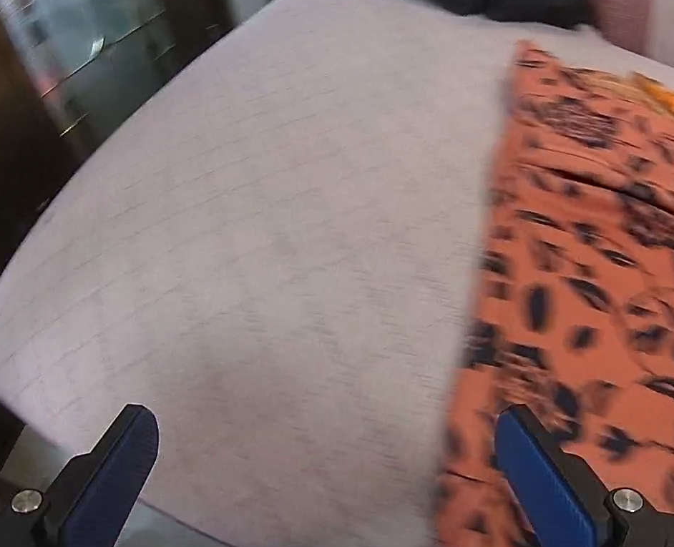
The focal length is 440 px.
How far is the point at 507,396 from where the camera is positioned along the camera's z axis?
0.187 metres

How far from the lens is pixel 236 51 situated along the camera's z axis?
0.423 meters

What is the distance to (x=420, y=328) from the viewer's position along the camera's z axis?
0.714 feet

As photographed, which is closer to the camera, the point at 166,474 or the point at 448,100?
the point at 166,474

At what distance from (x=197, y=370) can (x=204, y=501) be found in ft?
0.223

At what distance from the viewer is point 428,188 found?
0.277m

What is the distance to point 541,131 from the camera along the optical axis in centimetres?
28.9

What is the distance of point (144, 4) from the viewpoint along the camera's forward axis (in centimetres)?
70.9

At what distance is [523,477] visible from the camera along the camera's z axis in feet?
0.283

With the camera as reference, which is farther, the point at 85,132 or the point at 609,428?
the point at 85,132

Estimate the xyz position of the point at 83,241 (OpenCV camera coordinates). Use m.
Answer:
(-0.183, -0.024, 0.279)

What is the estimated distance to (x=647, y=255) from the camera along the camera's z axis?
228 mm

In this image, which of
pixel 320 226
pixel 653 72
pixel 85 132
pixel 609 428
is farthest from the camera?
pixel 85 132

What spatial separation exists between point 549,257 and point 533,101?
6.30 inches

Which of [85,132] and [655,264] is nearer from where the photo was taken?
[655,264]

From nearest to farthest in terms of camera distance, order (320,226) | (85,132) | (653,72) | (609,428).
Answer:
(609,428) < (320,226) < (653,72) < (85,132)

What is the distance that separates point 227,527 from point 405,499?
8.3 cm

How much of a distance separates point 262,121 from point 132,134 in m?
0.125

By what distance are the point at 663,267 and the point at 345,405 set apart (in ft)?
0.703

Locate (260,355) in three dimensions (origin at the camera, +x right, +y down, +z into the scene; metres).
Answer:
(-0.039, 0.042, 0.217)

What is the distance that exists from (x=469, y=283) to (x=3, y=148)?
2.236 ft

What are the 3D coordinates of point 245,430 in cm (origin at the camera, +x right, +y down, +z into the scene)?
(-4.3, 7.5, 19.6)

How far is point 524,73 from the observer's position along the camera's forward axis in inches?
13.30
